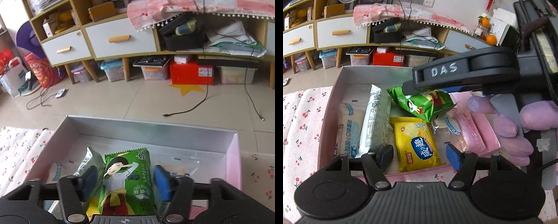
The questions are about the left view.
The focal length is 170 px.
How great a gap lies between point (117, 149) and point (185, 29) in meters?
0.617

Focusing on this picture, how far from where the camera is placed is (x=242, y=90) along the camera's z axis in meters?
0.746

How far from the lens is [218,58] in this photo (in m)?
0.700

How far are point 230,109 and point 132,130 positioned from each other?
620 mm

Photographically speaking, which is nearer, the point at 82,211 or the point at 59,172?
the point at 82,211

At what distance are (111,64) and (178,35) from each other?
0.450 m

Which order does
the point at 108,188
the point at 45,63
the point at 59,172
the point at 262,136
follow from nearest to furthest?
1. the point at 108,188
2. the point at 59,172
3. the point at 262,136
4. the point at 45,63

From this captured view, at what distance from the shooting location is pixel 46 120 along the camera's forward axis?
3.053ft

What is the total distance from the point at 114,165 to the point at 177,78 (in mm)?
785

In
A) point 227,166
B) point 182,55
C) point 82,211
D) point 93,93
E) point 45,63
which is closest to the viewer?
point 82,211

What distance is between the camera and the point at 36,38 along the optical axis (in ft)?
3.134

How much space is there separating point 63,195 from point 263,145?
27.09 inches

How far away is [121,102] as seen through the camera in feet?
2.890

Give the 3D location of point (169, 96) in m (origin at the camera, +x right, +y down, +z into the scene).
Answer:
(0.158, -0.075, 0.823)

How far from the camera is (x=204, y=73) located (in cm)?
78.1

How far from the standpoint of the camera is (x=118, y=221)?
0.051m

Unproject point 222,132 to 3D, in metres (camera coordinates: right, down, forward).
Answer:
(0.100, 0.021, 0.178)

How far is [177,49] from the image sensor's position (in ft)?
2.443

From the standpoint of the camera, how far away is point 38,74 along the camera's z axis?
1194mm

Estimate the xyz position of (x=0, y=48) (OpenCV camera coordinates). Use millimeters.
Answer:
(-1425, -729, 1238)

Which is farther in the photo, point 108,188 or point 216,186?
point 108,188

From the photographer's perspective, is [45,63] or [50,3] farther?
[45,63]

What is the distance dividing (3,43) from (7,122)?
0.928 m
